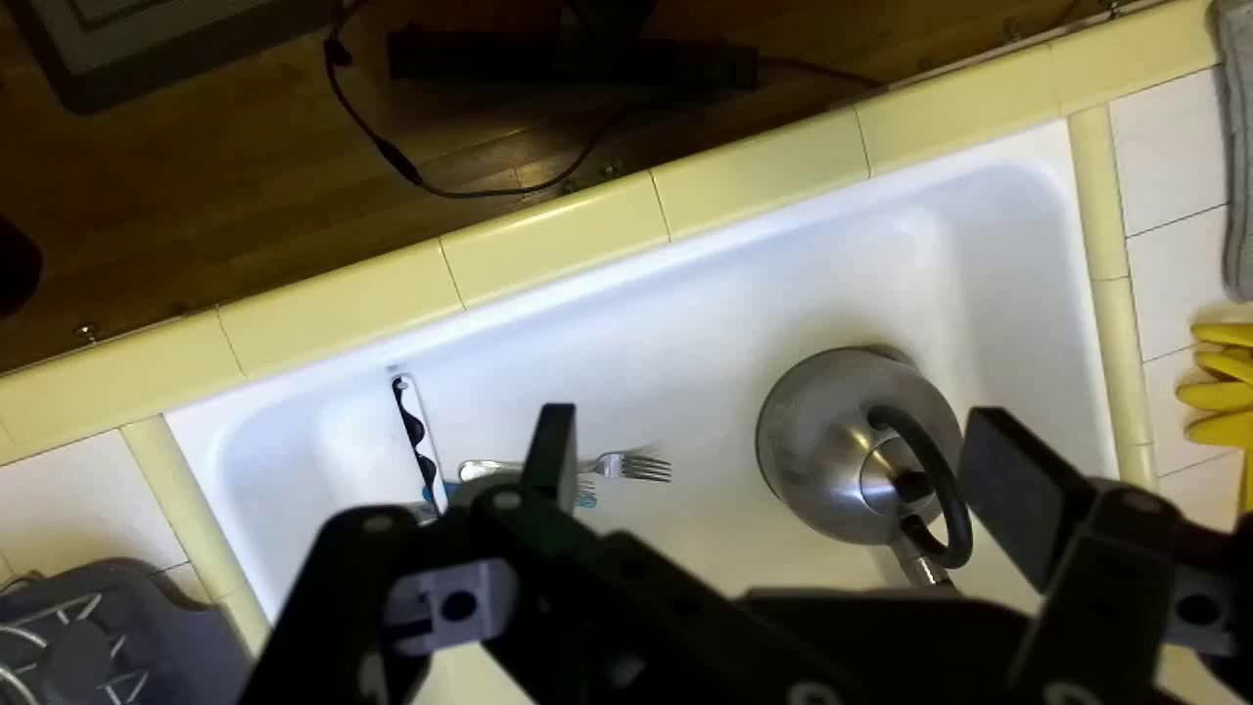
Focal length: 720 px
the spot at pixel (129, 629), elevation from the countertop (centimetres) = 4.7
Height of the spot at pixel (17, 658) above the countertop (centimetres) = 7.4
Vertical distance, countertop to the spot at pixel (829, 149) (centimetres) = 0.0
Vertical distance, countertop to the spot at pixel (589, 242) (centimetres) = 0.0
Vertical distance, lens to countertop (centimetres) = 51.7
